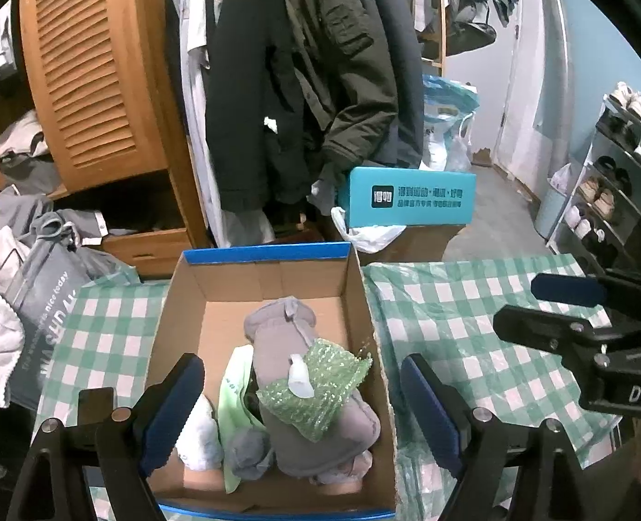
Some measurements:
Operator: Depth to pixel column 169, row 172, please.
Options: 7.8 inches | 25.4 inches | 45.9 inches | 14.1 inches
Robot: 25.4 inches
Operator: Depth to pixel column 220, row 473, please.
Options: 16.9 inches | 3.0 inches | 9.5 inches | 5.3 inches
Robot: 9.5 inches
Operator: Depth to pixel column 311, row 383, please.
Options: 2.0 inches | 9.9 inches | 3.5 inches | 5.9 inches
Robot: 9.9 inches
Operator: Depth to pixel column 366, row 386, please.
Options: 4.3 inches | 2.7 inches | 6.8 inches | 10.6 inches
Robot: 10.6 inches
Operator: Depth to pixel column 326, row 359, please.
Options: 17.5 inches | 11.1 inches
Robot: 11.1 inches
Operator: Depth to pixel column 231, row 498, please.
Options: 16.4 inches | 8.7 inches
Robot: 8.7 inches
